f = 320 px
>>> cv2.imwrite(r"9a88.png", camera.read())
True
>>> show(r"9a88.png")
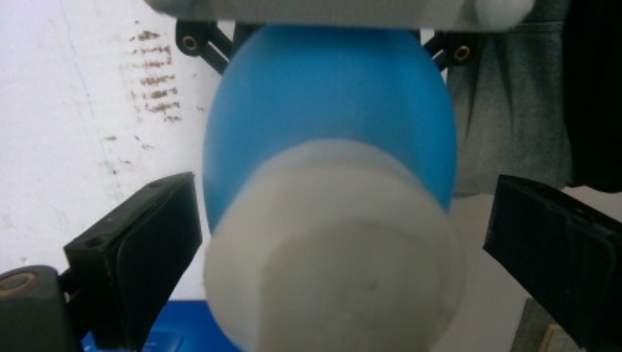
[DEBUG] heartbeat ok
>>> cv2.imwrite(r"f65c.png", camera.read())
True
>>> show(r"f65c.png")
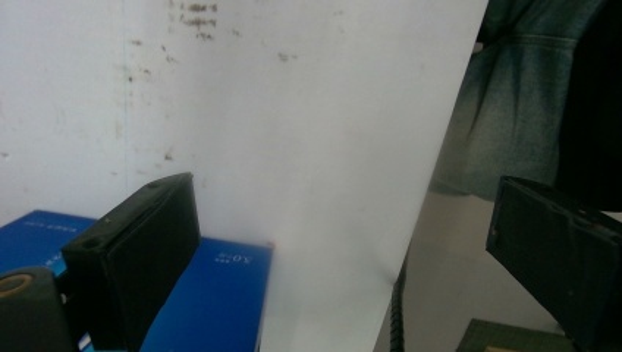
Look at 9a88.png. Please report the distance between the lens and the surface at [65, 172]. 290 millimeters
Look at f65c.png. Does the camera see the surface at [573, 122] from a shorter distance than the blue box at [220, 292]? no
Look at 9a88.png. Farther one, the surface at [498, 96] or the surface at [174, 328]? the surface at [498, 96]
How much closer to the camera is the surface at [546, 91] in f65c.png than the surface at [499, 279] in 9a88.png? 730 millimeters
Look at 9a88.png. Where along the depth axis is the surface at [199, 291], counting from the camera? 335 millimeters
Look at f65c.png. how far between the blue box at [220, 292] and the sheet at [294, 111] 170 millimeters
